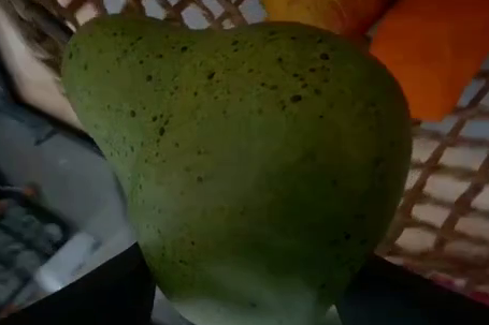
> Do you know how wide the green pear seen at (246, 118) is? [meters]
0.066m.
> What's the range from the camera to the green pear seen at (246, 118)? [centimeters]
6.9cm.
